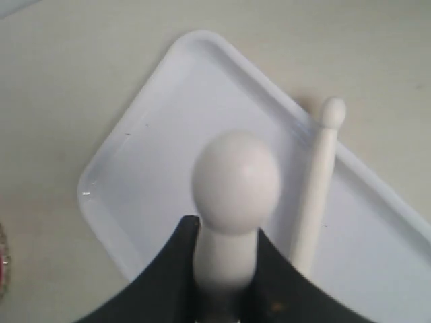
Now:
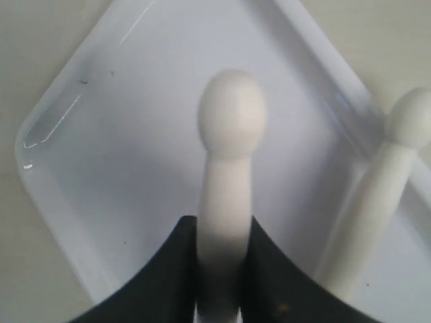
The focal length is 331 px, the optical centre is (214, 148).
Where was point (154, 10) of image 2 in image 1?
[181, 83]
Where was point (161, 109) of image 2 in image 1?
[183, 146]
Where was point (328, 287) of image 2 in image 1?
[294, 261]
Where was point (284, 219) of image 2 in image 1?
[266, 218]
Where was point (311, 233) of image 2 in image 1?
[283, 227]
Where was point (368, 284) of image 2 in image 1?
[321, 260]
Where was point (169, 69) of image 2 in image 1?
[189, 120]
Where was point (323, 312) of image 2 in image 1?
on the gripper
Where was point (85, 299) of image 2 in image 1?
hidden
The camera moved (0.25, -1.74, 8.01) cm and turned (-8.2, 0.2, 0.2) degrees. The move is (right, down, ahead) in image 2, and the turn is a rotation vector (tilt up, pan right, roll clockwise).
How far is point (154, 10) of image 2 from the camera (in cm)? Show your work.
Match in image 1: (181, 83)
Lens distortion: small
Corrected for the turn = (181, 83) rotated by (8.2, -0.2, -0.2) degrees = (178, 32)
Parallax in x = 178 - 154 = 24 px
Pixels from centre = 178 - 214 = -36 px
Depth = (focal length * move right - pixels from centre * move ahead) / parallax = (331 * 0.25 - (-36) * 8.01) / 24 = (82.75 - (-288.36)) / 24 = 371.11 / 24 = 15.5 cm
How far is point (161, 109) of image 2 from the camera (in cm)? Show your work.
Match in image 1: (183, 146)
Lens distortion: small
Corrected for the turn = (183, 146) rotated by (8.2, -0.2, -0.2) degrees = (181, 98)
Parallax in x = 181 - 161 = 20 px
Pixels from centre = 181 - 214 = -33 px
Depth = (focal length * move right - pixels from centre * move ahead) / parallax = (331 * 0.25 - (-33) * 8.01) / 20 = (82.75 - (-264.33)) / 20 = 347.08 / 20 = 17.4 cm
